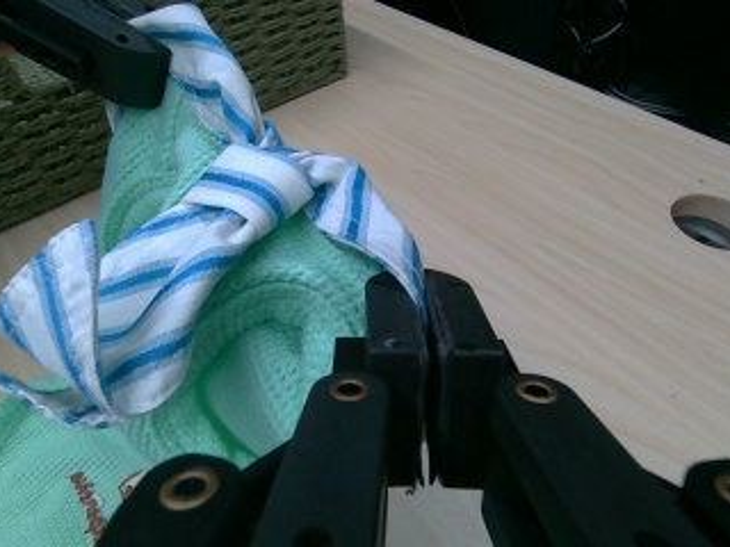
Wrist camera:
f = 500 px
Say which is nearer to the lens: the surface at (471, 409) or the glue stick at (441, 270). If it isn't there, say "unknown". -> unknown
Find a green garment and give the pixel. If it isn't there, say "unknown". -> (249, 377)
